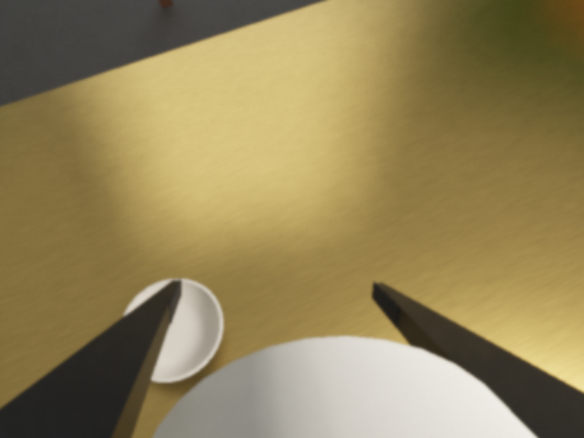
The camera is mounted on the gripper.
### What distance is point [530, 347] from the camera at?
Approximately 45.2 cm.

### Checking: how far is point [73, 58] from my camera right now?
208.7 cm.

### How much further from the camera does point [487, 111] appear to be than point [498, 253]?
Just about 16.4 cm.

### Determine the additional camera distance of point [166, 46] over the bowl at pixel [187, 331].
Looks like 171.9 cm.

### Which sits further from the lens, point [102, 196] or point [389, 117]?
Point [389, 117] sits farther back.

